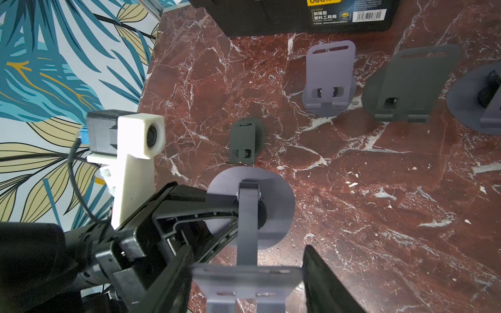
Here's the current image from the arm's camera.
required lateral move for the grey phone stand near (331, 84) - right
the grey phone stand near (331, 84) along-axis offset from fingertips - 204 mm
